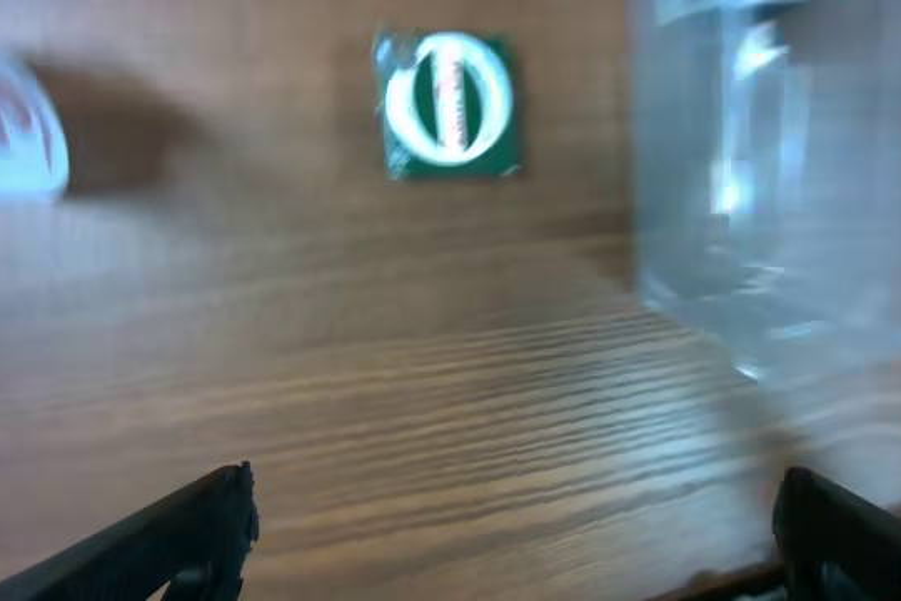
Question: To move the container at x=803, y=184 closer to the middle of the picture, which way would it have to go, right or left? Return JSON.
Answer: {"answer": "left"}

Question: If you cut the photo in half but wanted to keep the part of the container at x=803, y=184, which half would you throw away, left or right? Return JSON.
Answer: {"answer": "left"}

